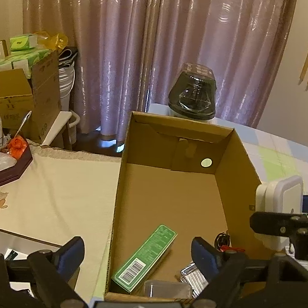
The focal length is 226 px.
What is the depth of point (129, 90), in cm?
148.3
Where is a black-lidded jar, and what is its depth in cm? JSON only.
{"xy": [192, 93], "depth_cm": 50.2}
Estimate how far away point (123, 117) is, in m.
1.65
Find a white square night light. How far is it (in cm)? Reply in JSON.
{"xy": [280, 192], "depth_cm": 16.1}
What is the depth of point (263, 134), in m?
0.70
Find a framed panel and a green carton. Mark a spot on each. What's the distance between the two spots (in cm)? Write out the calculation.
Framed panel: at (22, 248), depth ≈ 55.4 cm
Green carton: at (145, 260), depth ≈ 28.5 cm
Gap in the image plane ≈ 34.2 cm
Depth gap = 55.4 - 28.5 = 26.9 cm
Distance = √(gap in the image plane² + depth gap²) = √(34.2² + 26.9²) = 43.5 cm
